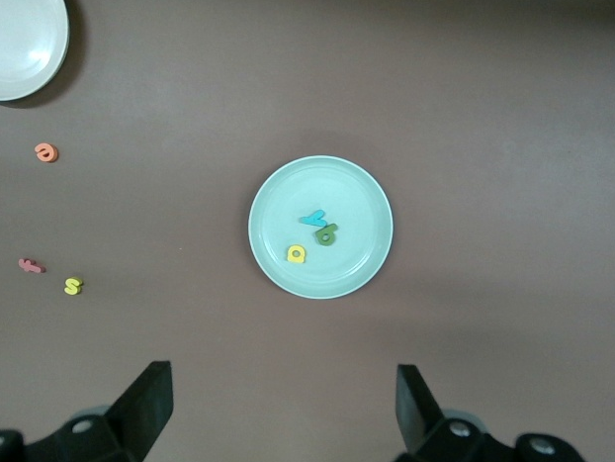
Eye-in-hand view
The camera is separated from the spot at (180,300) by 0.570 m.
From the spot at (171,150) to the spot at (298,388) it is 0.398 m.
By my estimate, the spot at (89,303) is 0.574 m from the camera.
In this image, the depth of the spot at (171,150) is roughly 0.539 m.
